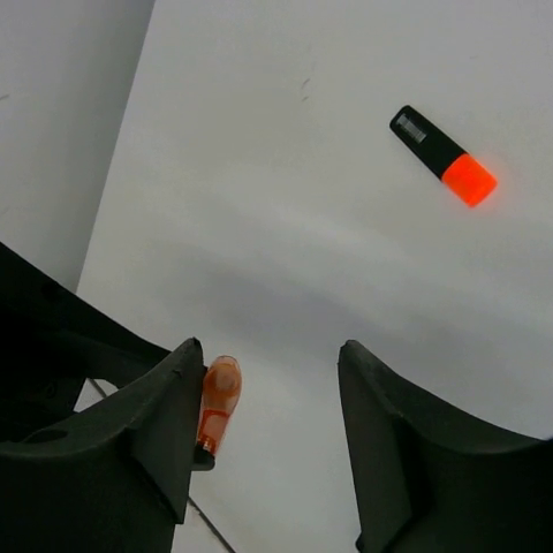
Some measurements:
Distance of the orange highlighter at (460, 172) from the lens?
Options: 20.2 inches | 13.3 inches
13.3 inches
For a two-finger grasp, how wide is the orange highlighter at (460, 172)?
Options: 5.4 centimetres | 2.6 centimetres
2.6 centimetres
